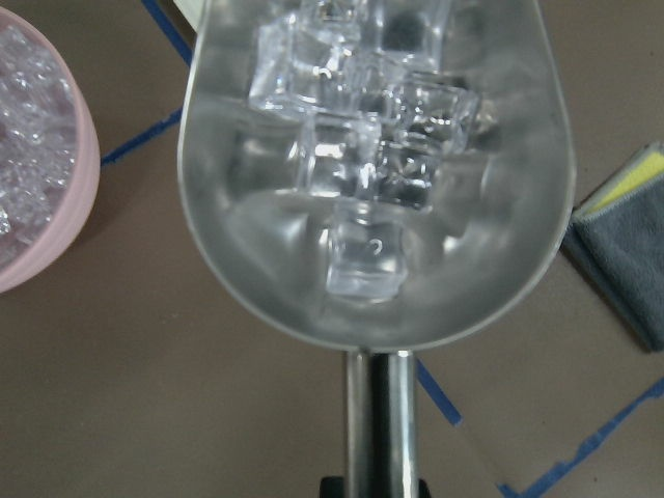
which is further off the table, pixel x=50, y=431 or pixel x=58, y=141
pixel x=58, y=141
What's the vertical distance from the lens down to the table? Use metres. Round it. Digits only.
0.37
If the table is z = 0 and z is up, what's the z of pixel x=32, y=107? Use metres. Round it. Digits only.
0.08
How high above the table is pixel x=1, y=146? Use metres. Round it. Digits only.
0.07
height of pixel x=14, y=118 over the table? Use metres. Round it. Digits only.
0.08
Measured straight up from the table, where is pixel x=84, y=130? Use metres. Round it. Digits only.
0.09
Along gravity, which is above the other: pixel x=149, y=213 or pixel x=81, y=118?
pixel x=81, y=118
